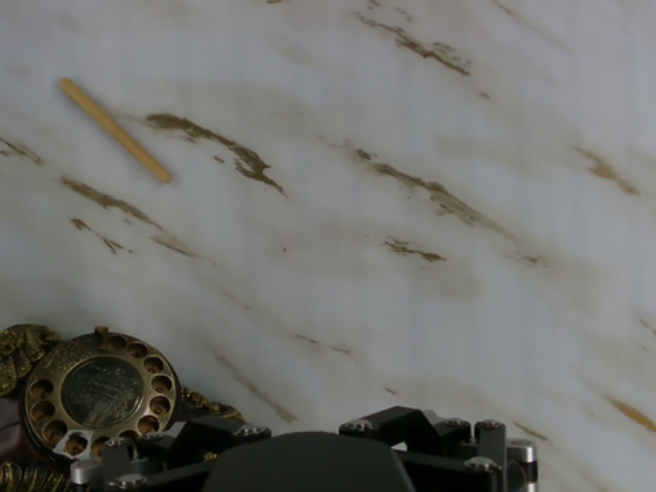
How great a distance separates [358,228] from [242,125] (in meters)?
0.112

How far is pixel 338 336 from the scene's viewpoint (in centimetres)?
44.6

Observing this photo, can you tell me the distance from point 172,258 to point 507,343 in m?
0.250

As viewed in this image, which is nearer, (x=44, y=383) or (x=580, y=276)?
(x=44, y=383)

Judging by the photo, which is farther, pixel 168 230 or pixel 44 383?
pixel 168 230

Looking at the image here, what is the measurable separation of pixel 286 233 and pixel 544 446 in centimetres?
24.3

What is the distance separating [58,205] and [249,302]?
15.2 centimetres

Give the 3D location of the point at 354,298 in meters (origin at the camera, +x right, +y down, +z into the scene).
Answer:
(0.019, 0.038, 0.446)

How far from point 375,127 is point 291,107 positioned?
0.062m

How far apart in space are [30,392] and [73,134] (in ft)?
0.610

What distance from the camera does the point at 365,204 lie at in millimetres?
446

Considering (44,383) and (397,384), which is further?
(397,384)

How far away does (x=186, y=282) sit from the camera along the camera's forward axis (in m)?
0.440

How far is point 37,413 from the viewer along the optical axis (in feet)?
1.127

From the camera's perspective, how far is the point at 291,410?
1.458 ft

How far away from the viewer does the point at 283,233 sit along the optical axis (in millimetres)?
443

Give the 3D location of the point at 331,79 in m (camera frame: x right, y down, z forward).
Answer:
(0.002, -0.119, 0.444)

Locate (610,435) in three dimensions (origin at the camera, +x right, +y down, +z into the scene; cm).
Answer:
(20.5, 13.8, 45.5)

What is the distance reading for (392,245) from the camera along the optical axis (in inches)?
17.60

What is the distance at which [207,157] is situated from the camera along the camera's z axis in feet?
1.444

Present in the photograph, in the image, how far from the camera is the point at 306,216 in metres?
0.444
